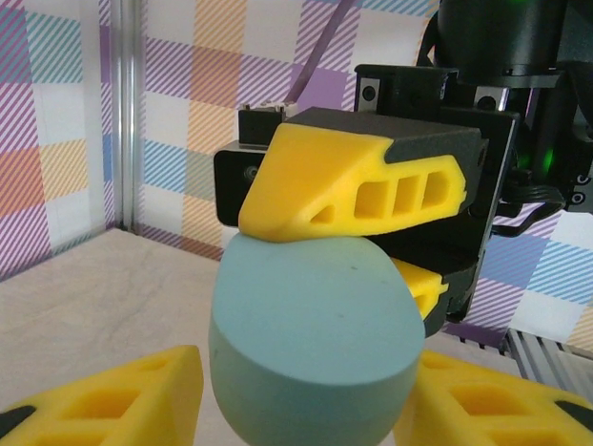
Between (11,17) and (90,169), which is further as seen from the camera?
(90,169)

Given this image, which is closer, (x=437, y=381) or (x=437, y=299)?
(x=437, y=381)

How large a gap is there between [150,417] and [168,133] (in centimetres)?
68.6

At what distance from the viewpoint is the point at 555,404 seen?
0.207 feet

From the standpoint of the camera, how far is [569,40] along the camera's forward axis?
0.576 ft

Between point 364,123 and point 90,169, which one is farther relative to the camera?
point 90,169

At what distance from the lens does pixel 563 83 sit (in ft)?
0.600

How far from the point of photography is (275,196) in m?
0.090

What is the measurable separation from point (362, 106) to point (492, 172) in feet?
0.187

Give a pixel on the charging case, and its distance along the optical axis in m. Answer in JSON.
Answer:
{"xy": [315, 319], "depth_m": 0.063}

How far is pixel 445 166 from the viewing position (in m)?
0.102

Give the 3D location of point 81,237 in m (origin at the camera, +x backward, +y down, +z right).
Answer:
(-0.661, 0.026, -0.386)

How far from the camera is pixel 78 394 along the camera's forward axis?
6.5 centimetres

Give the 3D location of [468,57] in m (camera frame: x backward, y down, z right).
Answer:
(-0.180, -0.079, 0.083)

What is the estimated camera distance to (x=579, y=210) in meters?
0.185

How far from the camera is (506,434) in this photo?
5.6cm

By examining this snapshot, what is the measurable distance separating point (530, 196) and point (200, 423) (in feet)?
1.156

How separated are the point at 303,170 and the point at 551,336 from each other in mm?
690
